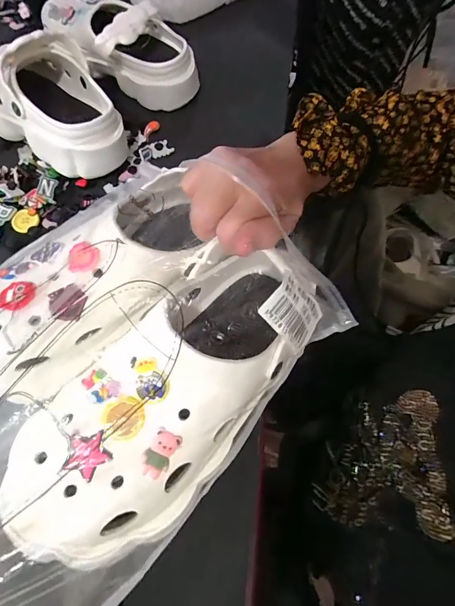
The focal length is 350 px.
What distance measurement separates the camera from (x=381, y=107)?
0.294 meters

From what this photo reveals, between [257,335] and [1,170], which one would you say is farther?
[1,170]

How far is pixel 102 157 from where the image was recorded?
397mm

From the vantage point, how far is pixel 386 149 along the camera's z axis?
0.966 ft

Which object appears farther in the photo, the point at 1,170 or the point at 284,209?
the point at 1,170

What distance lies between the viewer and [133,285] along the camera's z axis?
218 millimetres

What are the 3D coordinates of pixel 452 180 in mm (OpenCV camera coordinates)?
(219, -120, 330)

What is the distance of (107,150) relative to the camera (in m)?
0.392

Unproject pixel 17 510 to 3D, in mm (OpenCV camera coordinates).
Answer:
(-116, 113, 214)

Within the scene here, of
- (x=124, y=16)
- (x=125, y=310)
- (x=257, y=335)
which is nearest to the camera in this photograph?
(x=125, y=310)

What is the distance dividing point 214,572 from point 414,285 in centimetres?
56.9

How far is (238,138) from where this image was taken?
692 millimetres

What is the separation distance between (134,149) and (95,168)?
0.076 meters

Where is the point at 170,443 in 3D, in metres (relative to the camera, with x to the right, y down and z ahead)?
(-0.036, 0.085, 0.233)

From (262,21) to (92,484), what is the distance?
83.3 centimetres

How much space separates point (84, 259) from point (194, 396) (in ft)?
0.412

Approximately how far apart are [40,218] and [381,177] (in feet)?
1.229

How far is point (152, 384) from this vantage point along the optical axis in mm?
229

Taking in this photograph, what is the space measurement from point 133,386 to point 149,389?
0.036ft

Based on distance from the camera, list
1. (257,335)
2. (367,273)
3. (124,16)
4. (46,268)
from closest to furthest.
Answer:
(257,335), (46,268), (124,16), (367,273)

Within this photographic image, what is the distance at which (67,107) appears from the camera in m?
0.435

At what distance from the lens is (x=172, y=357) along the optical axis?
228mm

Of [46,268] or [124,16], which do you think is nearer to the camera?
[46,268]
